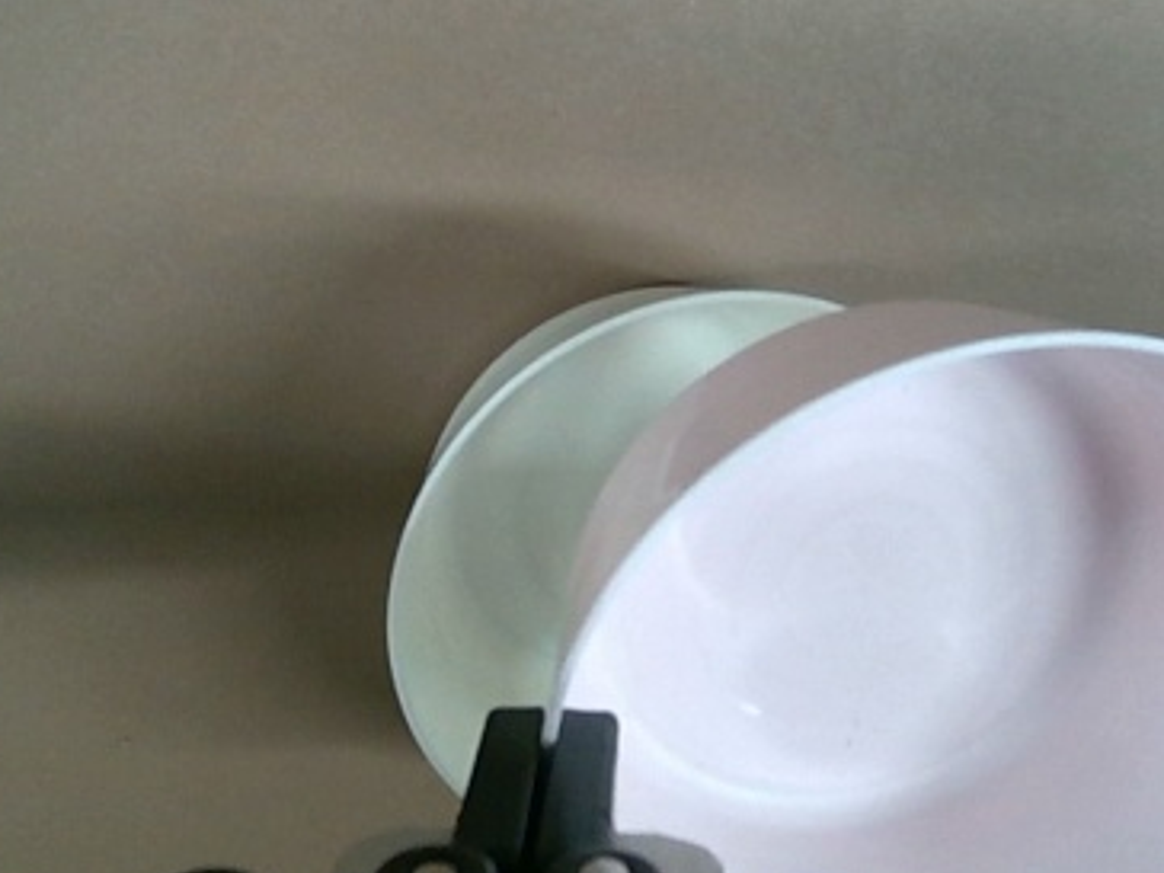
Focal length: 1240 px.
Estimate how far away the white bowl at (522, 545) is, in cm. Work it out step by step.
Real size: about 9.9 cm
Opposite edges: (397, 699), (697, 293)
Size in pixels = sqrt((697 - 397)^2 + (699 - 293)^2) = 505 px
Depth = focal length * real size / size in pixels = 1240 * 9.9 / 505 = 24.3 cm
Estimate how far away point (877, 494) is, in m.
0.196
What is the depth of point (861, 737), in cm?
21.0
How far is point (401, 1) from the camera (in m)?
0.220
